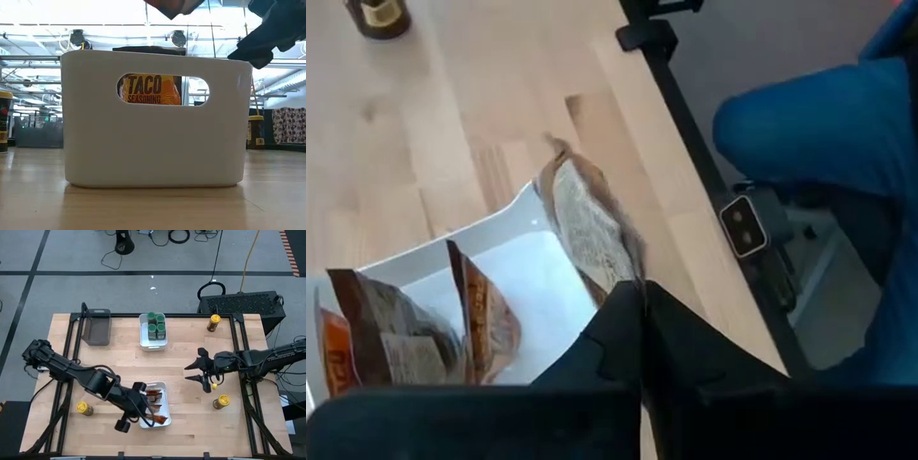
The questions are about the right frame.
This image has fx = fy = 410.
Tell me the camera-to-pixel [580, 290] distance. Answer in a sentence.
In this image, the depth of pixel [580, 290] is roughly 31.7 centimetres.
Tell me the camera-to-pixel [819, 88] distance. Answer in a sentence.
In this image, the depth of pixel [819, 88] is roughly 53.2 centimetres.
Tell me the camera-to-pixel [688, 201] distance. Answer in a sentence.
In this image, the depth of pixel [688, 201] is roughly 36.1 centimetres.
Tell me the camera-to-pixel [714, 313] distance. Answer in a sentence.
In this image, the depth of pixel [714, 313] is roughly 33.0 centimetres.
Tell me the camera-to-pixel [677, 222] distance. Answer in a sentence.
In this image, the depth of pixel [677, 222] is roughly 35.2 centimetres.
